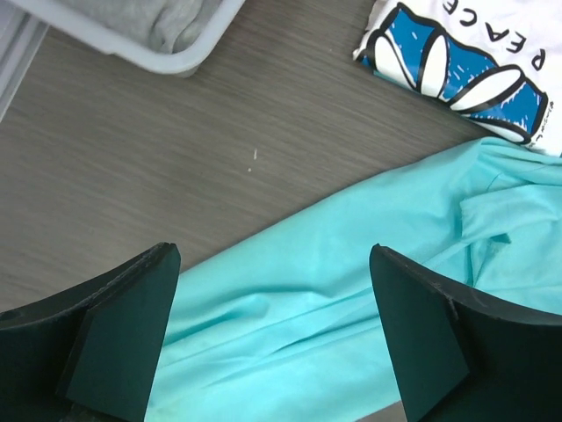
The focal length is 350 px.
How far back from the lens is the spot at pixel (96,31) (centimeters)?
25.3 cm

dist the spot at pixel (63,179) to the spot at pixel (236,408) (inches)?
11.2 in

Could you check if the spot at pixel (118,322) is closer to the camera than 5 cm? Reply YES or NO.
NO

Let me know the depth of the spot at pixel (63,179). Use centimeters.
33.9 cm

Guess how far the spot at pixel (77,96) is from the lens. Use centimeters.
34.6 cm

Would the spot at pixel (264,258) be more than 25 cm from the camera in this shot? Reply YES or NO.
YES

